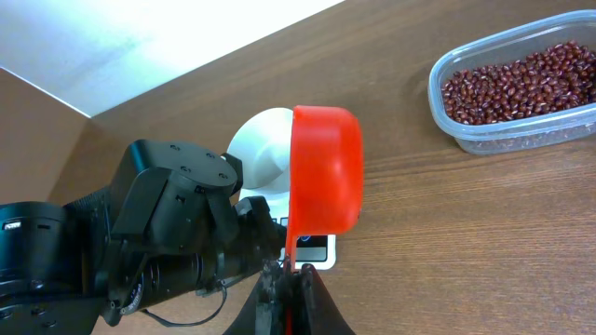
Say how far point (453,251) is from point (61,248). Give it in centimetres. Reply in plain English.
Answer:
That's roughly 33 centimeters.
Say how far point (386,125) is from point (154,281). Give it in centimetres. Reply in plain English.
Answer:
That's roughly 33 centimeters.
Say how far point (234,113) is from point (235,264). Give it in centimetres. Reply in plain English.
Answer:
That's roughly 40 centimeters.
